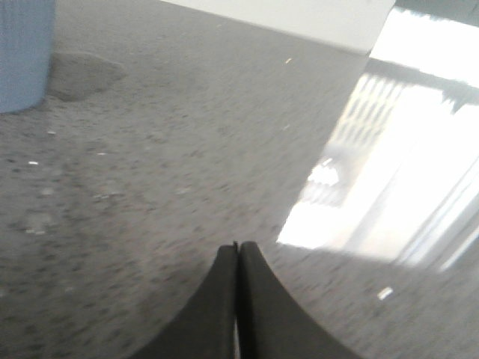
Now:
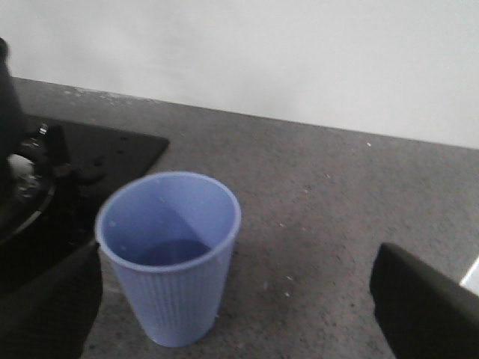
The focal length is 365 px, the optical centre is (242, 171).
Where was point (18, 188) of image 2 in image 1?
out of view
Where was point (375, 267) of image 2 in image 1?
on the gripper
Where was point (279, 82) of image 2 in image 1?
out of view
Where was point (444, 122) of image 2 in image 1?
[291, 14]
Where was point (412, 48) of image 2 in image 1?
out of view
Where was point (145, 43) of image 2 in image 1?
out of view
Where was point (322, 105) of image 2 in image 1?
out of view
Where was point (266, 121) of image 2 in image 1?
out of view
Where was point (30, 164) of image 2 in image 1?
out of view
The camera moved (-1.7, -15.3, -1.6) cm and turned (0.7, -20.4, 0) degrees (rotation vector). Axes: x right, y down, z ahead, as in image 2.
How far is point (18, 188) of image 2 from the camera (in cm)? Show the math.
Match in image 1: out of view, so can't triangulate
Estimated depth ≈ 36.9 cm
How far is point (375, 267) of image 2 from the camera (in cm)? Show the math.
Match in image 1: it moves with the camera, so can't triangulate
Estimated depth ≈ 10.4 cm
